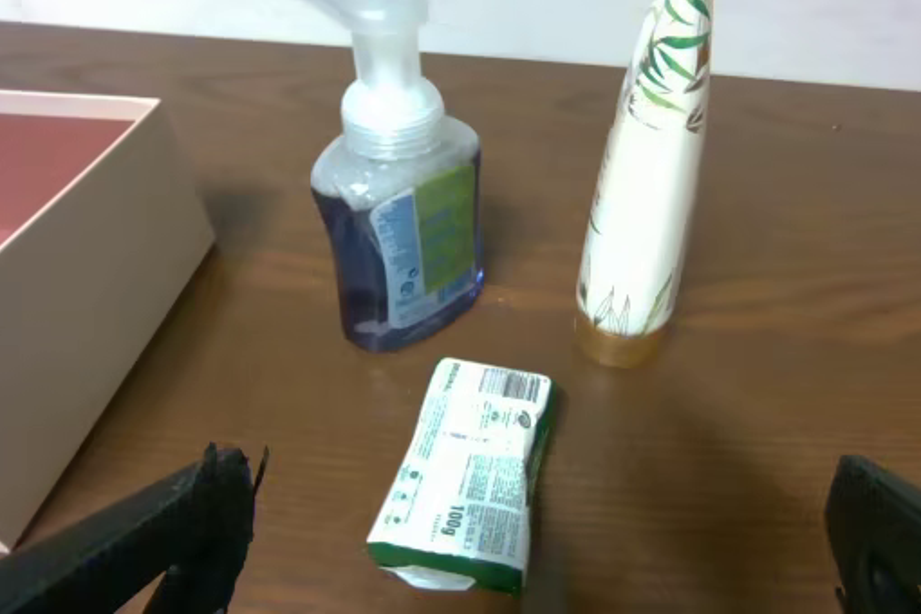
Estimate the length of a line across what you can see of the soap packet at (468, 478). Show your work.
True span ≈ 5.0 cm
Opposite edges: (401, 467), (533, 489)
Span in the image = √((533 − 401)² + (489 − 467)²) = 134 px
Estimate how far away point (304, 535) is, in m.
0.228
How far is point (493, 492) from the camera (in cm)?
21.3
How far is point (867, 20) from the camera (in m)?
0.532
